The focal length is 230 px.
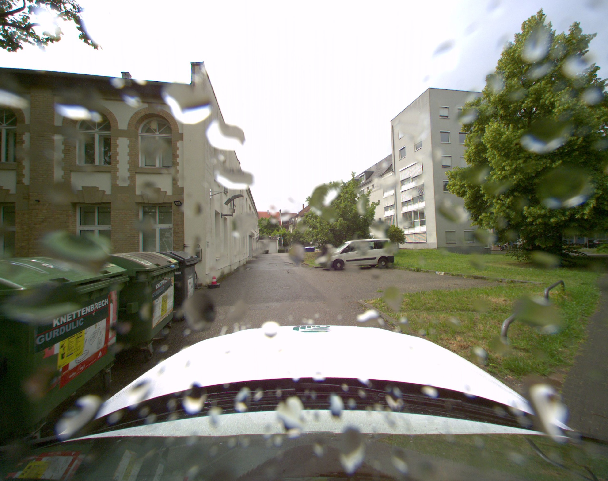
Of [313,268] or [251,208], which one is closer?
[313,268]

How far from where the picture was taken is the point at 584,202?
31.2 feet

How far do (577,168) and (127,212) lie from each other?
2028 cm

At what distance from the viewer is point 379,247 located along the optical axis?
14845mm

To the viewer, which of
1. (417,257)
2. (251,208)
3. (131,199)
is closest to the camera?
(131,199)

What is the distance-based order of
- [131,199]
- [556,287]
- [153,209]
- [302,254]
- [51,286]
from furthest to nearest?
[302,254]
[153,209]
[131,199]
[556,287]
[51,286]

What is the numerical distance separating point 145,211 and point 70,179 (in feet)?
8.18

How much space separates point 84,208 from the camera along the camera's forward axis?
29.2 feet

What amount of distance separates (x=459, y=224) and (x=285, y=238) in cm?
5546

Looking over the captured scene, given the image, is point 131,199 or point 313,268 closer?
point 131,199

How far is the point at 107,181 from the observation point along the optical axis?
8561mm

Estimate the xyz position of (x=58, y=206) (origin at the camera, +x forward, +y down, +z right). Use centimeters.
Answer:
(820, -117, -901)

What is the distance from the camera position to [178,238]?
8870mm

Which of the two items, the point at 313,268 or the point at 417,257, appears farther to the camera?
the point at 417,257

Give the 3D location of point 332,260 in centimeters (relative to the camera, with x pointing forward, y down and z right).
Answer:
(1434, 134, 151)

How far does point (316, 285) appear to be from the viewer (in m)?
8.08

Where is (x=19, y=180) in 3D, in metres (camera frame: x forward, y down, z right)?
(8.01, -2.03, -10.17)

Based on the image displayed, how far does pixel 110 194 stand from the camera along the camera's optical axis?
8542 mm

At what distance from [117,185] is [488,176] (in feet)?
58.8

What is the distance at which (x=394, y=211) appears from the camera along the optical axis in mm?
34762

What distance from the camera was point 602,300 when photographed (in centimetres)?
513

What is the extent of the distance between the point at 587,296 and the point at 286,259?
23.1 meters

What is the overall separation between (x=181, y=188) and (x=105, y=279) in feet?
24.5
